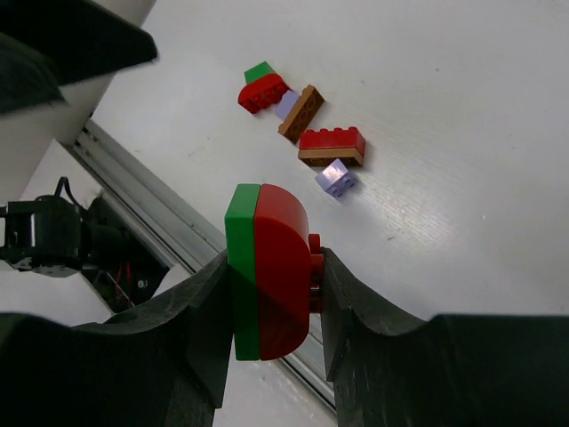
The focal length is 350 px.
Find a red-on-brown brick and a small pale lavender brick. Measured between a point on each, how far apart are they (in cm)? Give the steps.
Red-on-brown brick: pixel (331, 146), depth ≈ 35.8 cm
Small pale lavender brick: pixel (336, 178), depth ≈ 34.8 cm
Difference in the image plane ≈ 3.4 cm
Depth difference = 35.8 - 34.8 = 1.0 cm
Distance = sqrt(difference in the image plane^2 + depth difference^2) = sqrt(3.4^2 + 1.0^2) = 3.5 cm
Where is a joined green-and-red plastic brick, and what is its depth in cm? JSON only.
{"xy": [267, 267], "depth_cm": 11.9}
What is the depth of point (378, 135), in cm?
36.9
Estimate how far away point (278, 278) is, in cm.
12.1
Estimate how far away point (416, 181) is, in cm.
34.3
